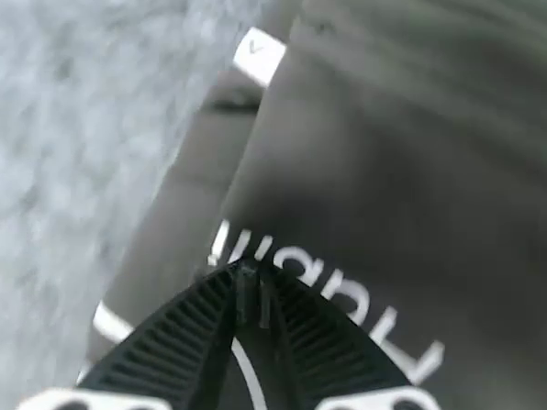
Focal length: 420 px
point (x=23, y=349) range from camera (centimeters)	15.6
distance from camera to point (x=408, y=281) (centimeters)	13.0
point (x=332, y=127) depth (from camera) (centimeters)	12.8
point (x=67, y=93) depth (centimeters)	12.2
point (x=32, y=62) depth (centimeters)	11.9
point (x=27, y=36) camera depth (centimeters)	11.6
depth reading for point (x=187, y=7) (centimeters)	11.6
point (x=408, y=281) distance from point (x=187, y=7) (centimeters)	10.4
